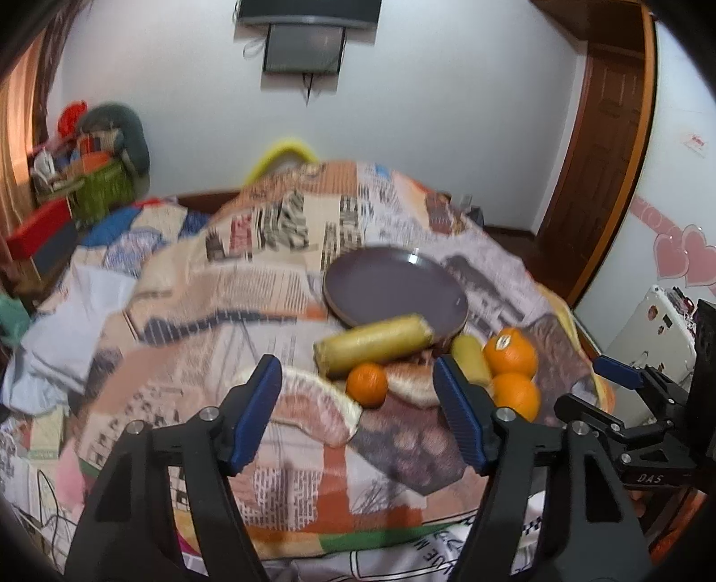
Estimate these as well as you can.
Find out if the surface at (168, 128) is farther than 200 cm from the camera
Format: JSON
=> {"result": false}
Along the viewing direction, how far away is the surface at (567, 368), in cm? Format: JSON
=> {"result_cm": 30.9}
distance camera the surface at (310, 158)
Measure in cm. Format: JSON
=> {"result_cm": 143.4}
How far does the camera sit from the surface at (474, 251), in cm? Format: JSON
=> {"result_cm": 50.7}
